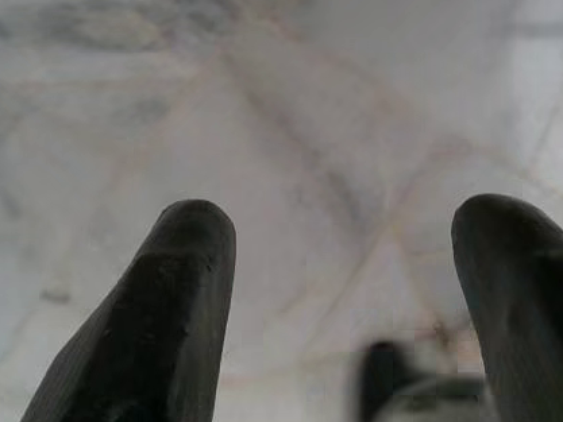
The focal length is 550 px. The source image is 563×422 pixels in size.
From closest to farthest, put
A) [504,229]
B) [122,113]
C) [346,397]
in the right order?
[504,229], [346,397], [122,113]

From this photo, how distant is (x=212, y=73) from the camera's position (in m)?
0.681

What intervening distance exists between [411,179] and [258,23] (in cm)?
27.3

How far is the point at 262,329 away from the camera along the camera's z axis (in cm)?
63.4

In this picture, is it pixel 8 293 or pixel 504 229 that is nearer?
pixel 504 229

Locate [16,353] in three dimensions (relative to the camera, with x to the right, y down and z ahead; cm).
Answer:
(-31.2, 16.8, 66.3)

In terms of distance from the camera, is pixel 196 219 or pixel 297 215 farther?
pixel 297 215

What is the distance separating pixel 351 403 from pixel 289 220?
22.0 cm

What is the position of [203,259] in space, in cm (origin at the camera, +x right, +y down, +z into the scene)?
(-1.1, 0.7, 7.7)

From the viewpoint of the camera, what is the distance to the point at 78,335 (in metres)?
0.066

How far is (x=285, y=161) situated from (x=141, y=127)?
0.601 feet

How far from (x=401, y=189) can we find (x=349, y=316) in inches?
6.33

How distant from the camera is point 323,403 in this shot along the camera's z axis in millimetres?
618

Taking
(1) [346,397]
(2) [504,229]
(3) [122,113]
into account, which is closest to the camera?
(2) [504,229]

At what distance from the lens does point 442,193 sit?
64.0cm

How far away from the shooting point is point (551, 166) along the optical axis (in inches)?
24.95

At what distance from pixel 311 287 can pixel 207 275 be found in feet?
1.872

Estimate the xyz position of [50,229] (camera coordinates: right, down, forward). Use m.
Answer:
(-0.280, 0.023, 0.678)

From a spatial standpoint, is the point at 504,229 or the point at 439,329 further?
the point at 439,329

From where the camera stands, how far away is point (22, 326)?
2.187ft

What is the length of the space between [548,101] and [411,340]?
1.089 ft

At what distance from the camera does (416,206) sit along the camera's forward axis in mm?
640

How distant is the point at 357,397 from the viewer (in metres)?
0.614
